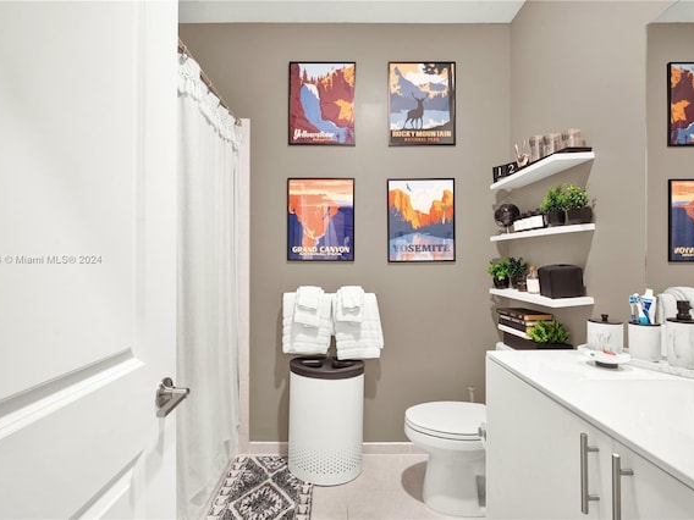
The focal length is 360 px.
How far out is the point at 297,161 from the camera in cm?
232

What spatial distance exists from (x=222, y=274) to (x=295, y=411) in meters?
0.86

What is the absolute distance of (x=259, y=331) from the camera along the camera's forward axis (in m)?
2.31

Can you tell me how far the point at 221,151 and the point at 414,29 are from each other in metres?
1.50

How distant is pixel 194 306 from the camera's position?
60.5 inches

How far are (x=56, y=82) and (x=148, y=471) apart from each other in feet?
2.31

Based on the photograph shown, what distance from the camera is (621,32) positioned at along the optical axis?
56.2 inches

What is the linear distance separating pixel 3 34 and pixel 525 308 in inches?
93.0

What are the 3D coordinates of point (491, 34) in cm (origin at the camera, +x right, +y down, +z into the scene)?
(93, -145, 237)

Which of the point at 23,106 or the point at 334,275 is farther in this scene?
the point at 334,275

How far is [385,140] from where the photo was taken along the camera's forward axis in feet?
7.73

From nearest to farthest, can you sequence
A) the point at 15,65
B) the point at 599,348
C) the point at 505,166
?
the point at 15,65 < the point at 599,348 < the point at 505,166

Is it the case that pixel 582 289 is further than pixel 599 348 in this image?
Yes

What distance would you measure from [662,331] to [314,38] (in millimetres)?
2355

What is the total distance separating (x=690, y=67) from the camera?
112cm

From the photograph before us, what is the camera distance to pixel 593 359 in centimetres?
118

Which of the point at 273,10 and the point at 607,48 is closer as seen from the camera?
the point at 607,48

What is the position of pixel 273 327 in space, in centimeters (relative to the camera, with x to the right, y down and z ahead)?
(-48, 43, 231)

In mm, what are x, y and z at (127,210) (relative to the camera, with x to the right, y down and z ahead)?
(-398, -90, 645)

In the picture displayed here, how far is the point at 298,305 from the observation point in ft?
6.88

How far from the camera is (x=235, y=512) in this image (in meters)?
1.71

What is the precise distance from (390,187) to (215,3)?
1.53m

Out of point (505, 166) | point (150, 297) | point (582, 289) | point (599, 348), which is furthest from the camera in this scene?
point (505, 166)
